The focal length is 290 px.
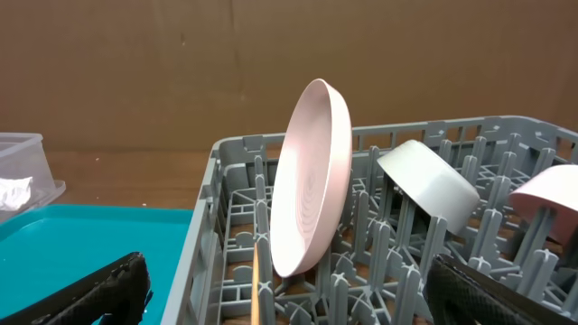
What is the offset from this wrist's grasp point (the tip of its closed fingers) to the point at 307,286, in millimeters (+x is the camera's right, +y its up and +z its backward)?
(21, -90, -197)

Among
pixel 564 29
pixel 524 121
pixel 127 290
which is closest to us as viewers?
pixel 127 290

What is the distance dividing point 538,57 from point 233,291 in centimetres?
64.6

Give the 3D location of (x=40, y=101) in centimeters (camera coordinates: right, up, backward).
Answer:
(-53.7, 13.0, -63.2)

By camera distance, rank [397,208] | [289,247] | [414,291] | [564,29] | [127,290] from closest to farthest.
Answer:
[127,290], [414,291], [289,247], [397,208], [564,29]

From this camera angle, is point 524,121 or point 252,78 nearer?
point 524,121

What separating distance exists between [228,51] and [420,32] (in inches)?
13.85

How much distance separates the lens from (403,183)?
295 millimetres

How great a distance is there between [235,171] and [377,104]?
1.057 feet

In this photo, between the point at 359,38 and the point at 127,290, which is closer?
the point at 127,290

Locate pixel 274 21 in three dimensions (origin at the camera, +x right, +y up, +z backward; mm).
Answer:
(-22, 254, -529)

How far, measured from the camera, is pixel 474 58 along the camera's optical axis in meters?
0.53

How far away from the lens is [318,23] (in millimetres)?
526

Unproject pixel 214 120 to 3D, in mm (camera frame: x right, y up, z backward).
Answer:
(-152, 87, -621)

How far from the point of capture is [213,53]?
561mm

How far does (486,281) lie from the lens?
72mm

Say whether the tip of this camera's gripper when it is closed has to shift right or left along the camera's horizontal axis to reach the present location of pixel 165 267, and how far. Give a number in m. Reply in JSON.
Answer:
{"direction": "left", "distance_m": 0.140}

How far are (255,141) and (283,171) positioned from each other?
96 millimetres

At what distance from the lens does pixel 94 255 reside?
36.0 cm

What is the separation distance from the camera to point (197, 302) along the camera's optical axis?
213 millimetres

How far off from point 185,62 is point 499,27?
0.58 metres

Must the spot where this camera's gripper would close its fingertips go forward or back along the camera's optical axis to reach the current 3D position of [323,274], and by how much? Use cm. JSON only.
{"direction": "forward", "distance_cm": 17.1}

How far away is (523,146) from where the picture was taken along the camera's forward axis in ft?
1.44

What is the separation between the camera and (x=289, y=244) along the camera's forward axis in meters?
0.29

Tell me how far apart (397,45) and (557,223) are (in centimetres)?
37.8

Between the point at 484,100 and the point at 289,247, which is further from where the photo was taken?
the point at 484,100

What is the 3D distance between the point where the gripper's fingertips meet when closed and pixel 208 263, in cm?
18.7
